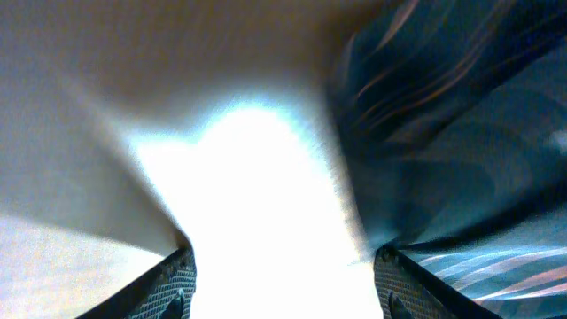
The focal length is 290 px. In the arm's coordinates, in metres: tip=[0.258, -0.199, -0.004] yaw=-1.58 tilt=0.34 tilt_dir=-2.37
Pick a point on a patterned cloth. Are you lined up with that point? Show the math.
Patterned cloth: pixel (447, 96)
Going straight down, the gripper lands at: (278, 244)
Error right in the image ≈ 0.043 m
Error up in the image ≈ 0.053 m
Image right, in the arm's axes = (cos(yaw), sin(yaw)) = (cos(-1.58), sin(-1.58)) = (-0.009, -1.000)
Image up, in the arm's axes = (-sin(yaw), cos(yaw)) = (1.000, -0.009)
Move = error right × image right + error up × image up = 0.043 × (-0.009, -1.000) + 0.053 × (1.000, -0.009) = (0.053, -0.043) m
Goal = tip + move = (0.258, -0.199) + (0.053, -0.043) = (0.311, -0.242) m
Length of the move = √(0.053² + (-0.043)²) = 0.068 m
Lined up (within 0.02 m)? 0.068 ≥ 0.02, so no
